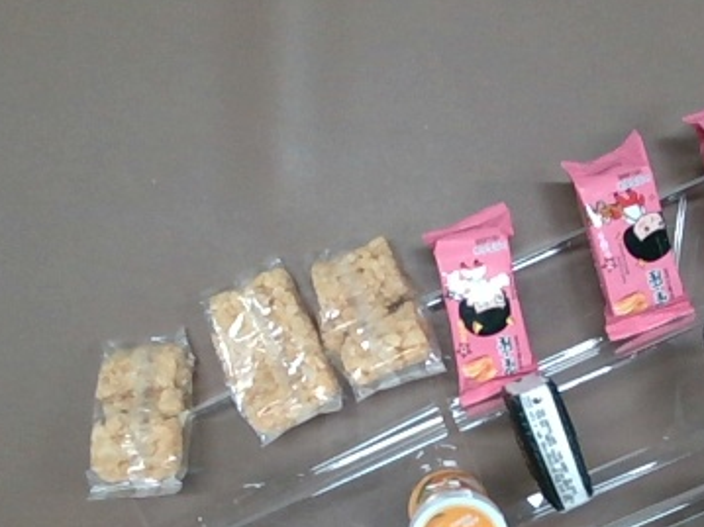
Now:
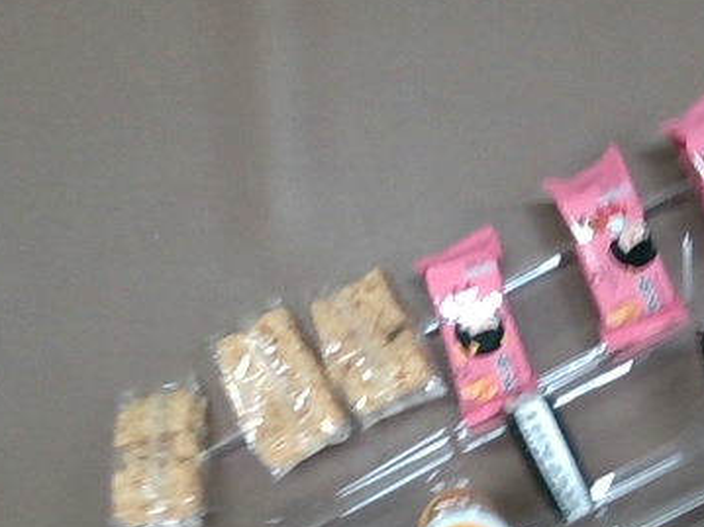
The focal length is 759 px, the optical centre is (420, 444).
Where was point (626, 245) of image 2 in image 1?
[641, 233]
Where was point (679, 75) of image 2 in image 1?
out of view
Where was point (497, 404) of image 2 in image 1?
[496, 385]
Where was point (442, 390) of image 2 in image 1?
[441, 367]
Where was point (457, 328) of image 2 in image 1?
[463, 303]
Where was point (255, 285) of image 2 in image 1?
[256, 242]
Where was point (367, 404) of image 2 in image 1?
[363, 375]
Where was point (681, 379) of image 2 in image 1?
[681, 374]
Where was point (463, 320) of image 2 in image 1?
[470, 296]
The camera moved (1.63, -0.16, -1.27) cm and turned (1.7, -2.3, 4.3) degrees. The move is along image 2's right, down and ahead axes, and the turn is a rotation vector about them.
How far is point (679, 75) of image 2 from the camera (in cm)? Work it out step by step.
In image 1: out of view, so can't triangulate
Depth ≈ 54.6 cm
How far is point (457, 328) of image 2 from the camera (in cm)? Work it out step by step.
In image 1: (463, 303)
Lens distortion: small
With the camera's turn undone = (463, 303) rotated by (-1.7, 2.3, -4.3) degrees = (483, 322)
Parallax in x = 483 - 457 = 26 px
Pixels from centre = 483 - 420 = 63 px
Depth = (focal length · move right - pixels from centre · move ahead) / parallax = (759 · 1.63 - 63 · (-1.27)) / 26 = (1237.17 - (-80.01)) / 26 = 1317.18 / 26 = 50.7 cm
